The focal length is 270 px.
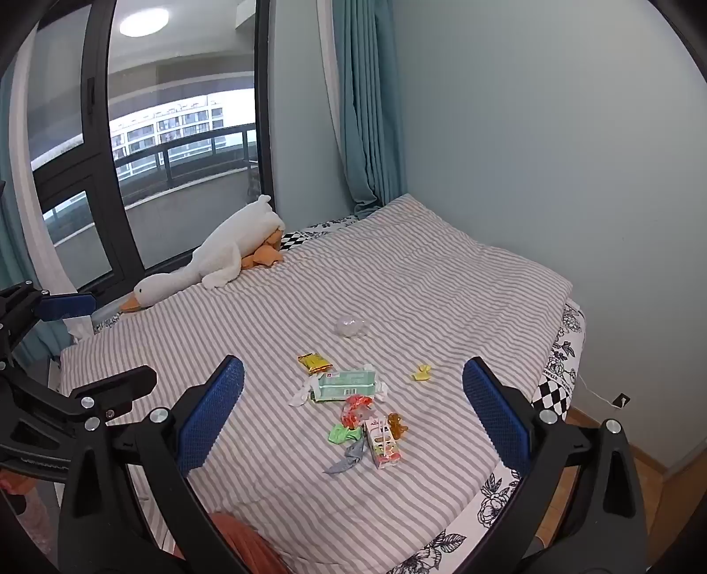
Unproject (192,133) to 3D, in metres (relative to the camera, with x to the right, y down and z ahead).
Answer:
(-0.769, -0.720, 0.972)

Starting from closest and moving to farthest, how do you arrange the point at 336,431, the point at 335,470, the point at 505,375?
the point at 335,470 → the point at 336,431 → the point at 505,375

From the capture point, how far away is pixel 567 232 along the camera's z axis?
85.9 centimetres

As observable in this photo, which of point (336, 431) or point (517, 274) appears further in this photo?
point (517, 274)

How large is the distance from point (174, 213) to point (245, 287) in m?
0.605

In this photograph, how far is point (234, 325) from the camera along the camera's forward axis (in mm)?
794

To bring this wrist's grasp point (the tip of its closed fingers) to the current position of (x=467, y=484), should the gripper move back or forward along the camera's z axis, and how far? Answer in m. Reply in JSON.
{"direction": "forward", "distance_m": 0.281}

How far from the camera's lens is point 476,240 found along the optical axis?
1.231 m

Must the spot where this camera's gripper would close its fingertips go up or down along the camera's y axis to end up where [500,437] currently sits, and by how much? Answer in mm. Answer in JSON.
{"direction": "down", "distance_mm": 20}

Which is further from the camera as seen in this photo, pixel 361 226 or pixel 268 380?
pixel 361 226

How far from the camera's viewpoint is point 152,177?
3.051 feet

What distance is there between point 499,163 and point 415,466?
115.5cm

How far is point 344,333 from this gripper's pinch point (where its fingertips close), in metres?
0.678

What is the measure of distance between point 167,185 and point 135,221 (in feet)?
0.759

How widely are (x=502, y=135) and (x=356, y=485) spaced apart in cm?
129.5

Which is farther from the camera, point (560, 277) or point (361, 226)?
point (361, 226)

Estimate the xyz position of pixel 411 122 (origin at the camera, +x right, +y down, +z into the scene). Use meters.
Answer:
(0.290, -0.831, 1.188)

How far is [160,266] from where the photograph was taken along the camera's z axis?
3.331 feet

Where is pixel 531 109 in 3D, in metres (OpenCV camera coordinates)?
(0.709, -0.703, 0.737)

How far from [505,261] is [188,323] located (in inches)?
49.36

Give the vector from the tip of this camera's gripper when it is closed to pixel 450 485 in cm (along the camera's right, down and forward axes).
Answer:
(19.2, 36.9, 28.2)

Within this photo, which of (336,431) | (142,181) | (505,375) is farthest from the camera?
(142,181)

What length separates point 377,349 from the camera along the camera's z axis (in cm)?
76.5

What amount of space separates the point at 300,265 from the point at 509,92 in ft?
3.747

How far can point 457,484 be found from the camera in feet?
1.350

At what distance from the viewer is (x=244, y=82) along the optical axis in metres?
0.966

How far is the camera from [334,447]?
1.713 ft
